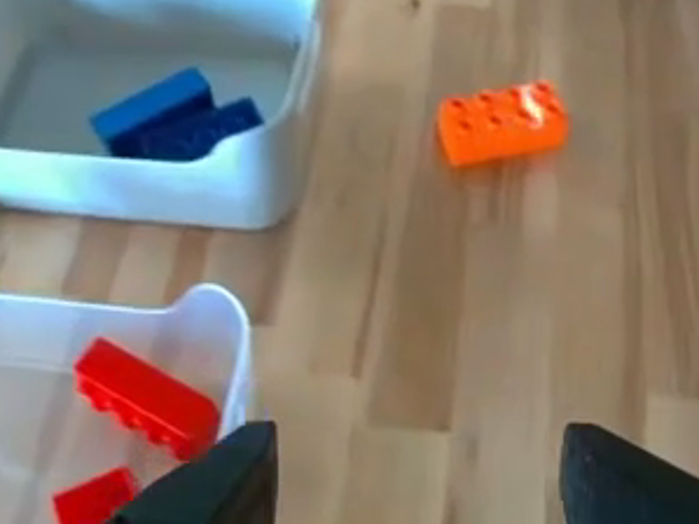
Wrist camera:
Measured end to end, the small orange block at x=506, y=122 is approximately 6.7 cm.
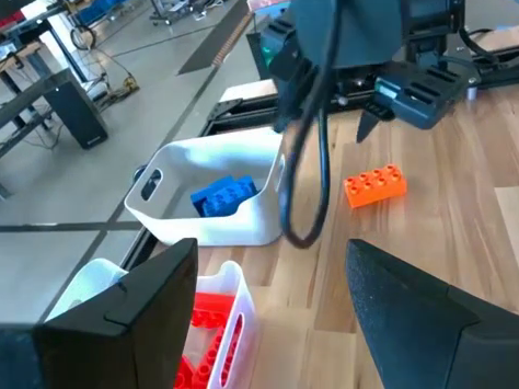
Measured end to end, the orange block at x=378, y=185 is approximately 6.5 cm.
